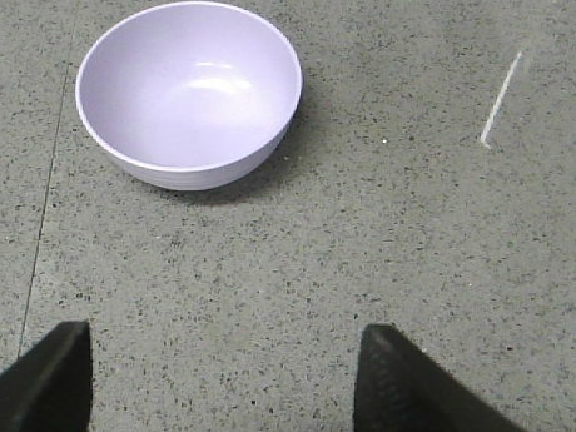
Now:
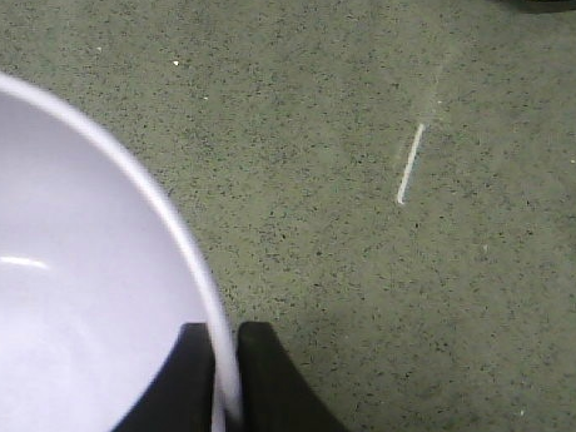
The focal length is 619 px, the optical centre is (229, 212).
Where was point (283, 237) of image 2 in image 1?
[374, 120]
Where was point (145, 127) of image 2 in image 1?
hidden
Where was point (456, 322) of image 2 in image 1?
[557, 215]
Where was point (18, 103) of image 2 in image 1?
moved
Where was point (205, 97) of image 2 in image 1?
out of view
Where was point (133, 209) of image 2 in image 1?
moved
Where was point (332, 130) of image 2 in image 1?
[434, 22]
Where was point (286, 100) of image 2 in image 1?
out of view
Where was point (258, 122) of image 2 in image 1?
[355, 9]
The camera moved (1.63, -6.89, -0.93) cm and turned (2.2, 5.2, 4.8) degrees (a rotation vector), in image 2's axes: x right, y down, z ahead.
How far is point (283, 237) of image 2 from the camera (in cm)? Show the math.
Same point in image 1: (374, 120)
Lens distortion: small
Corrected for the turn = (374, 120) rotated by (-2.2, -5.2, -4.8) degrees = (308, 136)
Shift in y = 136 − 237 = -101 px
Pixels from centre = 136 − 212 = -76 px
Depth = (focal length × move down − pixels from centre × move ahead) / shift = (619 × (-6.89) − (-76) × (-0.93)) / (-101) = (-4264.91 − 70.68) / (-101) = -4335.59 / (-101) = 42.9 cm
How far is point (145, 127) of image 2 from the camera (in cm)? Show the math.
Same point in image 1: hidden, so can't triangulate
Estimated depth ≈ 49.3 cm
